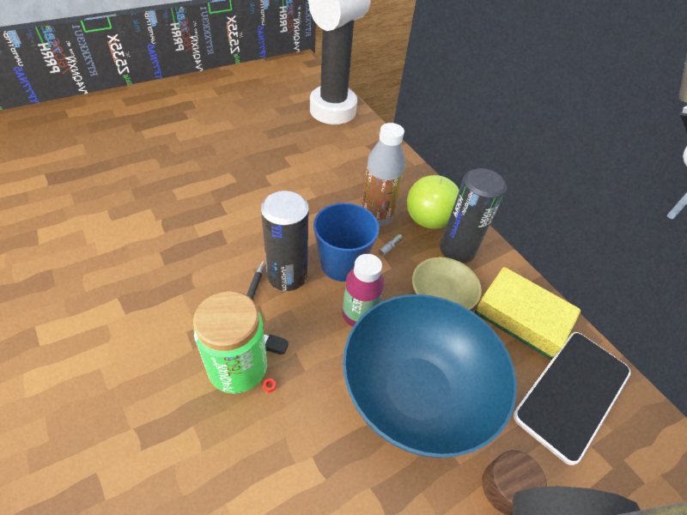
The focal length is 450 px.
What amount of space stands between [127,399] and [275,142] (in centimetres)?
48.1

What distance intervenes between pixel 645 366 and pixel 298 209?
1492 millimetres

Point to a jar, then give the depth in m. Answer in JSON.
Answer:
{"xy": [231, 341], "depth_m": 0.418}

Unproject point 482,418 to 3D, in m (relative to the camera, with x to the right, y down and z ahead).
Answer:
(0.146, 0.170, 0.477)

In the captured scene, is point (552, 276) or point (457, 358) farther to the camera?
point (552, 276)

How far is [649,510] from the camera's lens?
0.684 feet

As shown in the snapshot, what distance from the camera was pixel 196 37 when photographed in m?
0.872

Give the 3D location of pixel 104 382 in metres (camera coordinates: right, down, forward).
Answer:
(-0.263, 0.137, 0.497)

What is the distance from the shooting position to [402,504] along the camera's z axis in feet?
1.450

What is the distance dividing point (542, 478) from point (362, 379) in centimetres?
19.7

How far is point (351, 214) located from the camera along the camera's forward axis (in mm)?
600

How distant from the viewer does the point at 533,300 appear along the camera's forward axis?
569 millimetres

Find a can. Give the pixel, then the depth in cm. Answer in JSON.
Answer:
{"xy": [472, 214], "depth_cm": 56.8}

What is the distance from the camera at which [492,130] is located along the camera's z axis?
2291mm

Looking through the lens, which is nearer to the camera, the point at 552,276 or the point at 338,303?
the point at 338,303

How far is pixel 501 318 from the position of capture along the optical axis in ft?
1.848

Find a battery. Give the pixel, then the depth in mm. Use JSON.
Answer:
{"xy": [390, 245], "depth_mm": 643}

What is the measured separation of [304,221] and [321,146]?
1.075 ft

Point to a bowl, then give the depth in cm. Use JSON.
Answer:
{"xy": [447, 281], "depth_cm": 61.7}

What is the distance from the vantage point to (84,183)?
0.692 metres

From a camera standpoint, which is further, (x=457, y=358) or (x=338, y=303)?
(x=338, y=303)
